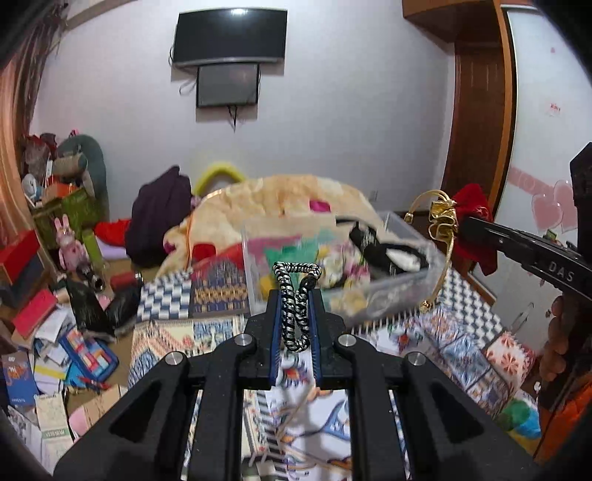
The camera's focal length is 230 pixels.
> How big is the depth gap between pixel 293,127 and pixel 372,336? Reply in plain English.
Pixel 293,127 is more remote from the camera than pixel 372,336 by 122cm.
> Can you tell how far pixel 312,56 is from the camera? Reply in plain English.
Pixel 312,56 has a depth from the camera of 122cm.
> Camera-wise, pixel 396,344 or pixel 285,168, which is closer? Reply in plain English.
Of the two, pixel 396,344 and pixel 285,168, the one nearest the camera is pixel 396,344.
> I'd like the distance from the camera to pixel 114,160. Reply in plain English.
Pixel 114,160 is at a depth of 116cm.
